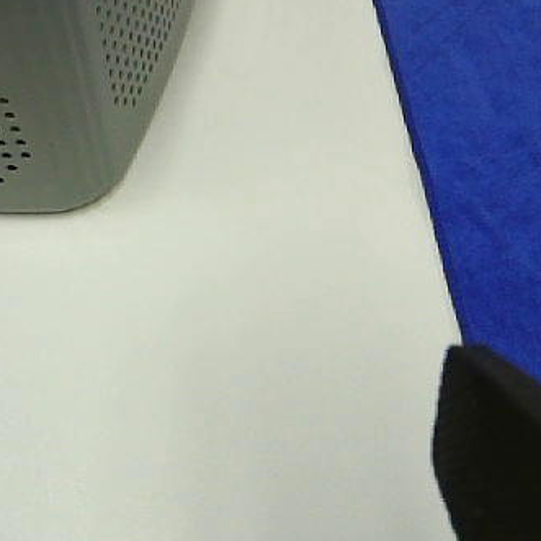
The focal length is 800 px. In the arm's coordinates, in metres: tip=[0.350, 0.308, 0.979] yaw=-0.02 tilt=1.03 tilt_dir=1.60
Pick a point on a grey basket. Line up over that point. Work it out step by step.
Grey basket: pixel (43, 17)
Spot straight below the gripper: below the image
Gap right in the image ≈ -0.077 m
Gap up in the image ≈ 0.235 m
Image right, in the arm's axes = (cos(yaw), sin(yaw)) = (cos(-0.02), sin(-0.02)) = (1.000, -0.020)
Image up, in the arm's axes = (-sin(yaw), cos(yaw)) = (0.020, 1.000)
Move = gap right × image right + gap up × image up = -0.077 × (1.000, -0.020) + 0.235 × (0.020, 1.000) = (-0.072, 0.237) m
New position = tip + move = (0.350, 0.308) + (-0.072, 0.237) = (0.278, 0.545) m
Distance to move = √((-0.072)² + 0.237²) = 0.248 m
Lined up before the move (within 0.02 m)? 0.248 ≥ 0.02, so no
